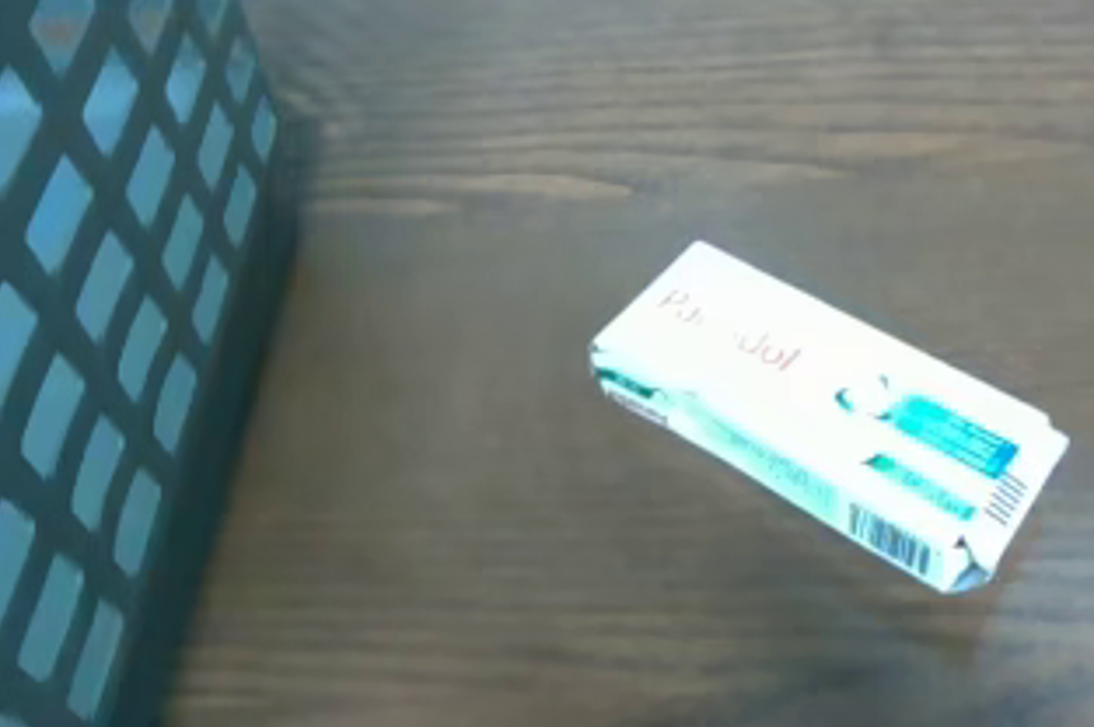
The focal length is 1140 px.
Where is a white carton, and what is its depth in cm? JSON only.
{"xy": [896, 449], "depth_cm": 30.1}
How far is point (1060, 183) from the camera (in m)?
0.38
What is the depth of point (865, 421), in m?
0.31
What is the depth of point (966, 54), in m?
0.42
